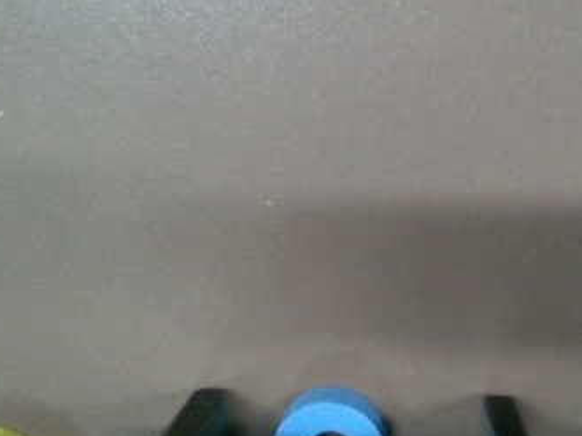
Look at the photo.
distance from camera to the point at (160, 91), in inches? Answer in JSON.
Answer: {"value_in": 5.9}
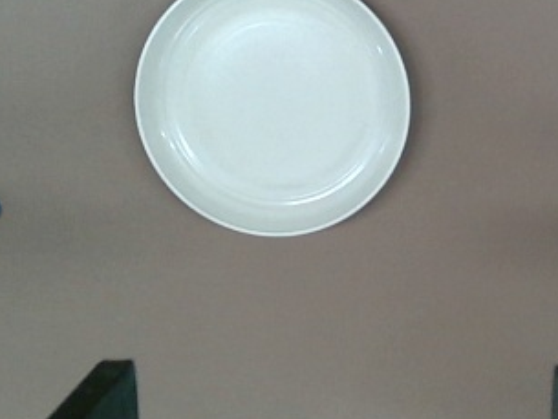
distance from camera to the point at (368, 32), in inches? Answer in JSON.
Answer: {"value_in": 19.4}
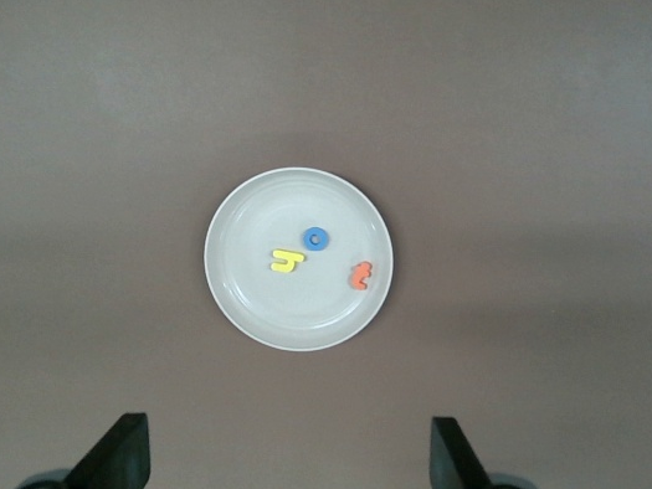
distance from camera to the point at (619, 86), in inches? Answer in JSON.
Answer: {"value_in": 18.5}
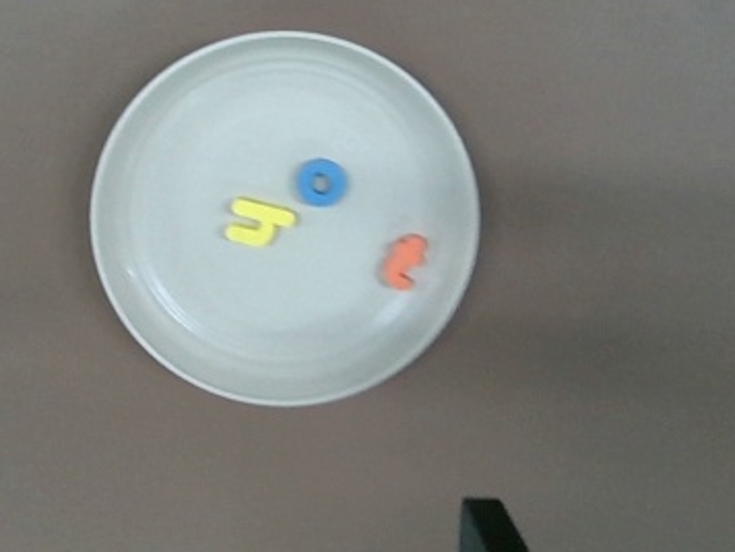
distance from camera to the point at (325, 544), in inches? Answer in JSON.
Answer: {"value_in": 19.7}
